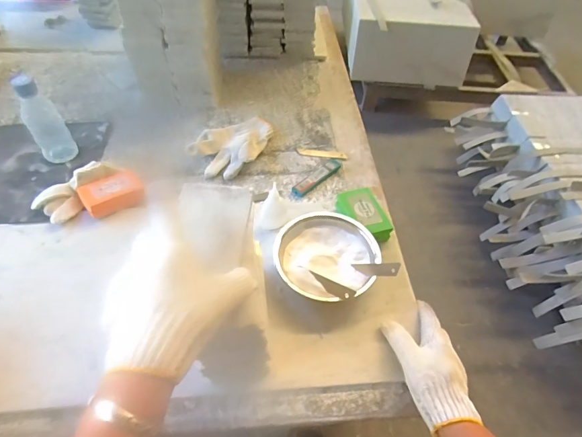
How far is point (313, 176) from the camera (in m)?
0.692
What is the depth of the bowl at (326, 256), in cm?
56.0
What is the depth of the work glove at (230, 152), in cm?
72.7
